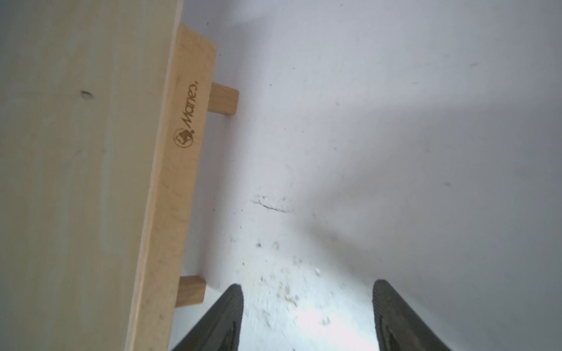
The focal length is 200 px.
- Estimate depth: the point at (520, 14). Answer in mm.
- 85 millimetres
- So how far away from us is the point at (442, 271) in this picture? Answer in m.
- 0.09 metres
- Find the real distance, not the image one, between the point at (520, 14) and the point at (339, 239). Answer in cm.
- 13 centimetres
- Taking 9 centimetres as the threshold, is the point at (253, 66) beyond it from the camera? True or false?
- True
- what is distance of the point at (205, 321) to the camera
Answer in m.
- 0.07 metres
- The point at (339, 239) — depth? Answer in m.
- 0.11 metres
